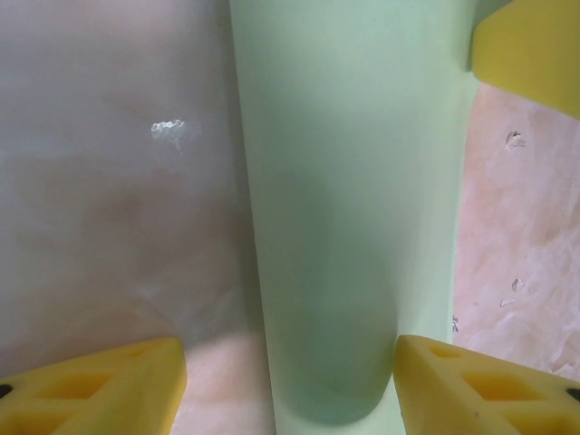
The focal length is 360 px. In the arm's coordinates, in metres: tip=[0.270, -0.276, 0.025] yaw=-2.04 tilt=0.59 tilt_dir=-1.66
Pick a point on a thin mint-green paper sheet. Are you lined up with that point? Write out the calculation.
Thin mint-green paper sheet: at (357, 90)
Going straight down, the gripper lands at: (285, 349)
Offset right in the picture ≈ 0.012 m
Offset up in the picture ≈ 0.065 m
Picture right, in the arm's axes = (cos(yaw), sin(yaw)) = (cos(-2.04), sin(-2.04)) = (-0.452, -0.892)
Picture up, in the arm's axes = (-sin(yaw), cos(yaw)) = (0.892, -0.452)
Move = offset right × picture right + offset up × picture up = 0.012 × (-0.452, -0.892) + 0.065 × (0.892, -0.452) = (0.053, -0.040) m
New position = tip + move = (0.270, -0.276) + (0.053, -0.040) = (0.323, -0.316) m
Distance to move = √(0.053² + (-0.040)²) = 0.066 m
Lined up (within 0.02 m)? 0.066 ≥ 0.02, so no
